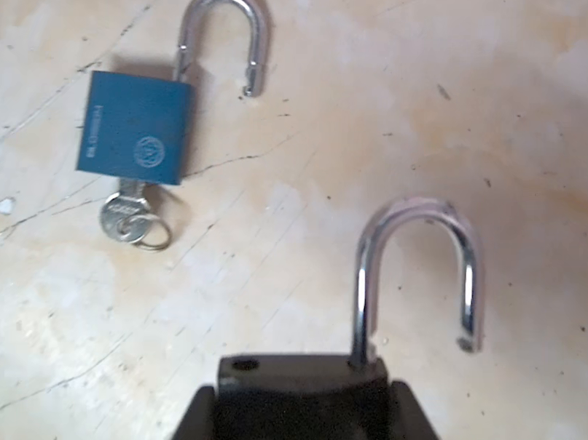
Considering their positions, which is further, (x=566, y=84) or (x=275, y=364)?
(x=566, y=84)

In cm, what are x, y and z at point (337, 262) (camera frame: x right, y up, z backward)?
(1.6, -1.3, -18.1)

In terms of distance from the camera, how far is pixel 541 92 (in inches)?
6.77

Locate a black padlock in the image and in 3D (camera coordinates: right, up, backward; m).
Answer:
(299, 439), at (0.001, -0.035, -0.091)

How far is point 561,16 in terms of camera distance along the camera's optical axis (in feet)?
0.56

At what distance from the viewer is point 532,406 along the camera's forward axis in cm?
18.1

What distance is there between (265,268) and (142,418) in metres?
0.07

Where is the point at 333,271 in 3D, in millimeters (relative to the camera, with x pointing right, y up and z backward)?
(14, -16, -182)

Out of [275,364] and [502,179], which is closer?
[275,364]

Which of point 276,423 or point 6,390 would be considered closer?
point 276,423

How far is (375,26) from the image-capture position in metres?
0.17

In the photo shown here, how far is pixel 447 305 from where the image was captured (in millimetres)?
180

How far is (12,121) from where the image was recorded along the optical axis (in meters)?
0.18

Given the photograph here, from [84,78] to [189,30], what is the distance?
4.5cm

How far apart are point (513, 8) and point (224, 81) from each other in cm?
10.9

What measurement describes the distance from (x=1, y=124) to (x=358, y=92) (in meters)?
0.14

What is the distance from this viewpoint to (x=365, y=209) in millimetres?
179

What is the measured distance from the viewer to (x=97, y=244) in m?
0.19
